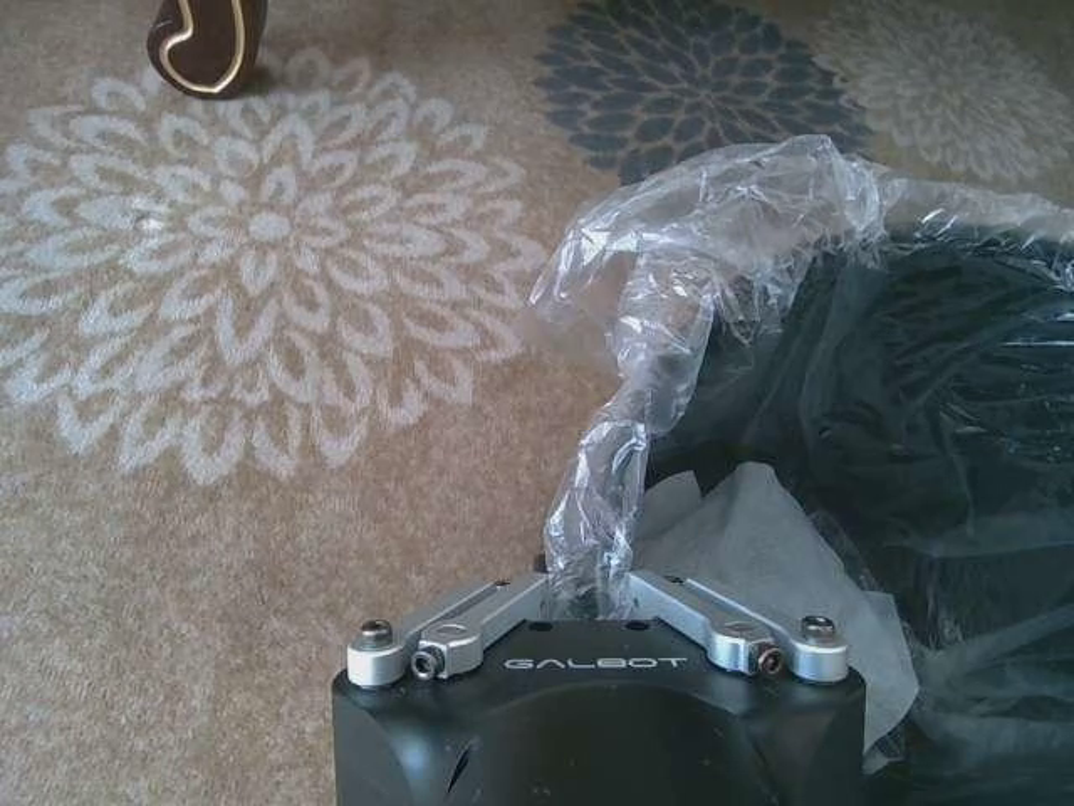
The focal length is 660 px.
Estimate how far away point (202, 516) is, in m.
0.424
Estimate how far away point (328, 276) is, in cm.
52.2
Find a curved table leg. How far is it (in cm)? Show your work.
Location: (203, 42)
Opposite edges: (148, 49), (255, 49)
Size in the image = 255 − 148 = 107 px
Actual size ≈ 8.9 cm
Distance from the camera = focal length × actual size / size in the image = 660 × 8.9 / 107 = 54.9 cm
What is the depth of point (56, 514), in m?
0.408
